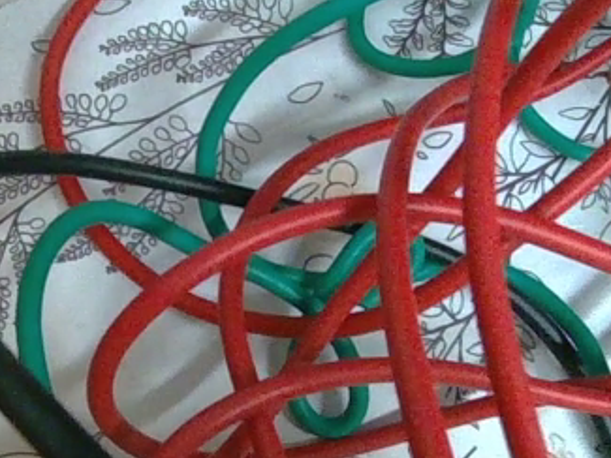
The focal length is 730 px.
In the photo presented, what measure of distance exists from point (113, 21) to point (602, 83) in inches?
3.38

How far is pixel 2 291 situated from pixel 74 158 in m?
0.03

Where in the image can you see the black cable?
[87,167]

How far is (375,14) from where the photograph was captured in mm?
132

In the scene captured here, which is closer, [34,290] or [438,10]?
[34,290]

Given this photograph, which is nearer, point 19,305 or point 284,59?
point 19,305

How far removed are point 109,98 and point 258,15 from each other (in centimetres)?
3.0

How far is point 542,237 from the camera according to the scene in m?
0.09

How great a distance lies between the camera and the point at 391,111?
0.13 m

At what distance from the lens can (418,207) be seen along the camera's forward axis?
3.79 inches

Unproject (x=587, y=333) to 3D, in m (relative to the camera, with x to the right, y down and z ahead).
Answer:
(0.042, 0.016, 0.116)

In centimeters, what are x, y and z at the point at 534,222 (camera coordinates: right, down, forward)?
(2.7, -0.1, 9.3)

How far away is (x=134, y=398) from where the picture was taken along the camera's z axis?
0.11 m

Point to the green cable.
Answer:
[27, 350]

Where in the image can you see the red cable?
(397,331)

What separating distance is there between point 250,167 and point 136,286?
2.7 centimetres

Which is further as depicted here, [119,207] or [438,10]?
[438,10]

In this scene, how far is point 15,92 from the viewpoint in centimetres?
11.6

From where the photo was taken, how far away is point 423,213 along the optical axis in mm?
96

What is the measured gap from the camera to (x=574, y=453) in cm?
11.9
